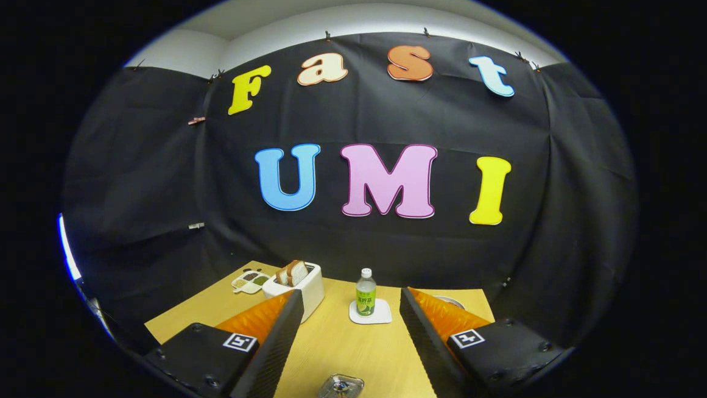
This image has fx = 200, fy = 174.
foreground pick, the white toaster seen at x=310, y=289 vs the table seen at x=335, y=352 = table
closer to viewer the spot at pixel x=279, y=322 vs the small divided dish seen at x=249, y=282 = spot at pixel x=279, y=322
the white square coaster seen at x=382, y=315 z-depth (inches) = 20.8
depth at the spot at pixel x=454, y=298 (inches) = 23.0
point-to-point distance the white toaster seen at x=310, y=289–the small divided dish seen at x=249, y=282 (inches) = 14.5
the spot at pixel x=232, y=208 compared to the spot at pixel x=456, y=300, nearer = spot at pixel x=456, y=300
